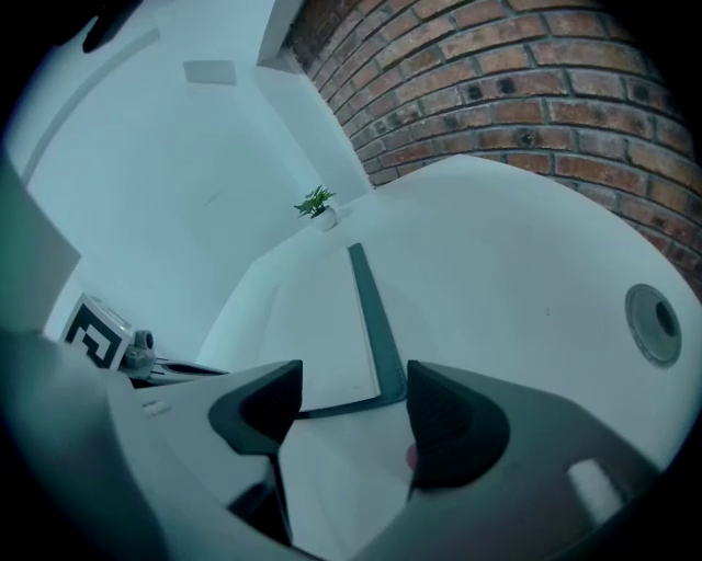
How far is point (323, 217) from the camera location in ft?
1.147

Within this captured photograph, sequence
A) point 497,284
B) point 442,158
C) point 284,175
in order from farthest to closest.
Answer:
point 284,175 > point 442,158 > point 497,284

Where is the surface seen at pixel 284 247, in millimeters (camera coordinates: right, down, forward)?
(-201, -97, 485)

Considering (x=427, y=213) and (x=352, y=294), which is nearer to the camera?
(x=352, y=294)

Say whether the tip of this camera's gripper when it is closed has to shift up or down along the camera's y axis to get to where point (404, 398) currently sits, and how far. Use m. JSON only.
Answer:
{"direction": "down", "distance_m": 0.025}

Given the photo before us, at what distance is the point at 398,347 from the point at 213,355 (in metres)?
0.381

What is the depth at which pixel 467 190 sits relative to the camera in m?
0.210

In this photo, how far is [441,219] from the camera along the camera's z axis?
0.635 feet

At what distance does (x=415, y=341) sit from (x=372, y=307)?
0.177 feet

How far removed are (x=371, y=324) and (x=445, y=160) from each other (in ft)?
1.518

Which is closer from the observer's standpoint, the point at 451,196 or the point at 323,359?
the point at 323,359

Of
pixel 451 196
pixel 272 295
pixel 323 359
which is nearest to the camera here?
pixel 323 359

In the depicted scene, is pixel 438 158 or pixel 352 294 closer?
pixel 352 294

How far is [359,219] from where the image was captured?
32.5 cm

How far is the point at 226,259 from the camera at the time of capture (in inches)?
24.43

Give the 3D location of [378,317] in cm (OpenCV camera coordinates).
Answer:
(2.6, 3.5, 14.5)

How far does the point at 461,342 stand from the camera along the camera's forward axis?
9.6 centimetres

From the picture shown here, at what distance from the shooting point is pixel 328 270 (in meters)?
0.244

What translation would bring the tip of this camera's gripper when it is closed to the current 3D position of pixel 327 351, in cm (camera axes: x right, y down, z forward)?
(-1.4, 1.5, 4.1)

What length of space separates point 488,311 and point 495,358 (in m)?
0.035

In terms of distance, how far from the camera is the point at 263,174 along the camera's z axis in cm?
59.4

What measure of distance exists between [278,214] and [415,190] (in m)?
0.603

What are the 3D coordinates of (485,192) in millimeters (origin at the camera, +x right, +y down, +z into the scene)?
(197, -125, 184)

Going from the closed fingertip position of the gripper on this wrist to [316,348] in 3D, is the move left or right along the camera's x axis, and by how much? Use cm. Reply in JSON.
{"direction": "left", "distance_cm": 2.6}

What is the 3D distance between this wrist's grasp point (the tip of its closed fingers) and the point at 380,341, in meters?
0.039

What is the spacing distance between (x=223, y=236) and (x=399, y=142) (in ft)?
2.506

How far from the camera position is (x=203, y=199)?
0.503 meters
